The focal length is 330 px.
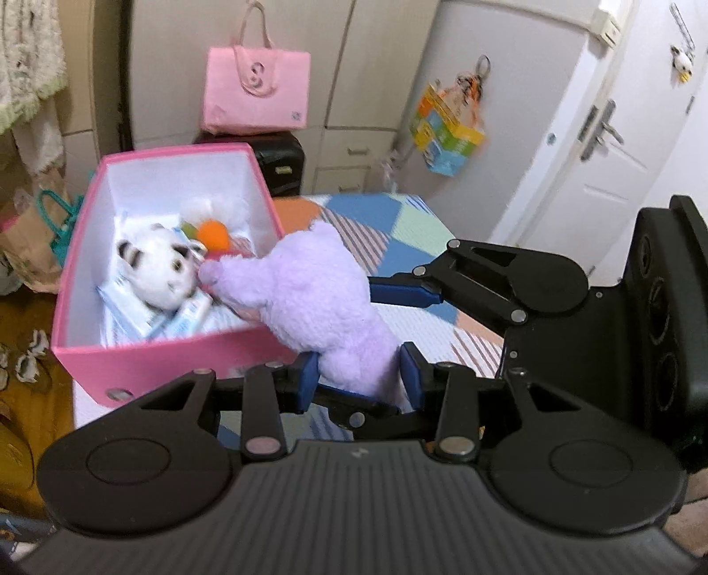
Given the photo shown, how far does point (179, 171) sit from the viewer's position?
1.240ft

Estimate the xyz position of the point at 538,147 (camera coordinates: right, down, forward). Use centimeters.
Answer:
(50.1, -34.6, 77.0)

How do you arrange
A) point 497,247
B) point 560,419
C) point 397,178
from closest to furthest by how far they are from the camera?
point 560,419 < point 497,247 < point 397,178

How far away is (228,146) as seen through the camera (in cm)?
39.0

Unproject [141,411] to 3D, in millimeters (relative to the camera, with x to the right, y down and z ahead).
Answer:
(-52, 34, 62)

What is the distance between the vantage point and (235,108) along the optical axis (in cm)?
82.9

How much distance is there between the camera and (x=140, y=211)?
0.388m

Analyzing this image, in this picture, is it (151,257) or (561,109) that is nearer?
(151,257)

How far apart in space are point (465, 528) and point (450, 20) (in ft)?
4.589

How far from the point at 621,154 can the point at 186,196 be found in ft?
4.230

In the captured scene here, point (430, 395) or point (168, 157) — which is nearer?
point (430, 395)

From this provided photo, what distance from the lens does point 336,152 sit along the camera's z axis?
1.289m

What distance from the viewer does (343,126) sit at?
3.966 feet

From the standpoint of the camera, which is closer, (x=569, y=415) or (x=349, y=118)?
(x=569, y=415)

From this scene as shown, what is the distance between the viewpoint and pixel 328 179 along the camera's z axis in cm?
137.6

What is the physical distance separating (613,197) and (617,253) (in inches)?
19.00

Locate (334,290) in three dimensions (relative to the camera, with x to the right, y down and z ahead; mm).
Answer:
(-10, 8, 143)

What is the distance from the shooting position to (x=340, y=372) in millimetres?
138

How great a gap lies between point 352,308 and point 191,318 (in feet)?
0.678

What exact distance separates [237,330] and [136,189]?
12.09 inches

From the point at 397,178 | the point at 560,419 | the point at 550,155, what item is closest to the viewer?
the point at 560,419

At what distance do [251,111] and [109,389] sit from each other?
0.876 meters

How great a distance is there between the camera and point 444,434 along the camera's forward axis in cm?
6.3
